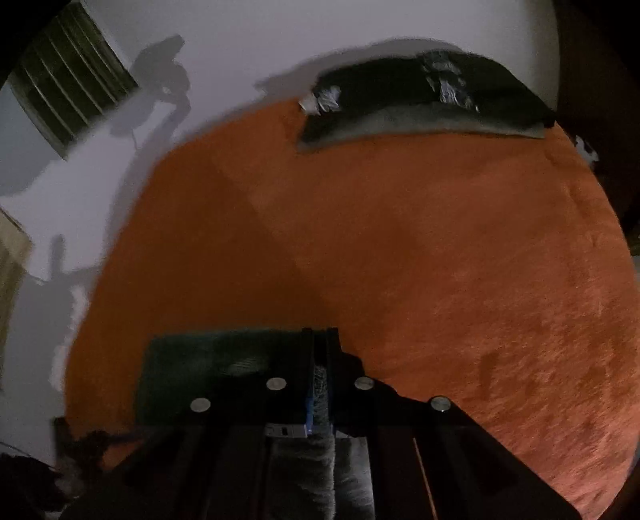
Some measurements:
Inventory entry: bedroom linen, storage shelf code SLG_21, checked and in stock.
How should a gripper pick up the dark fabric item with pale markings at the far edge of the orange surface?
Pinch a fold of the fabric gently and lift it slowly so it doesn't drag on the cover beneath.
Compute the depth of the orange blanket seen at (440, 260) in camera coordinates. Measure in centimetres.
21.9 cm
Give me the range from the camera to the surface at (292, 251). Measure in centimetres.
29.2 cm
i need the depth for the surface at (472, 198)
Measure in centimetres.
23.3 cm
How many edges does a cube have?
Twelve edges
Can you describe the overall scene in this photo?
A wrist or gripper camera looks out over a broad orange cover, with dark gripper parts at the bottom of the view. A dark folded fabric item with pale markings lies at the far edge, and a greenish cloth is near the gripper. Behind them is a pale wall with shadows on it and a slatted panel at the upper left.
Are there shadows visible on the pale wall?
Yes, there are.
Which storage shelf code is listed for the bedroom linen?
The listed shelf code is SLG_21.
